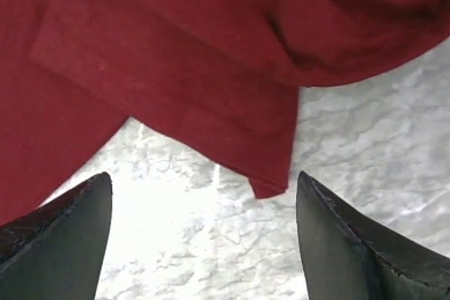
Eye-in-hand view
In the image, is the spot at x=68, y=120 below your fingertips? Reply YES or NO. NO
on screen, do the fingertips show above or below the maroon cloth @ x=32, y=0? below
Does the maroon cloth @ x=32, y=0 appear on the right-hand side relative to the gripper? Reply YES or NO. NO
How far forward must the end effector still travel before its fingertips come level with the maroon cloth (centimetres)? around 12.2 cm
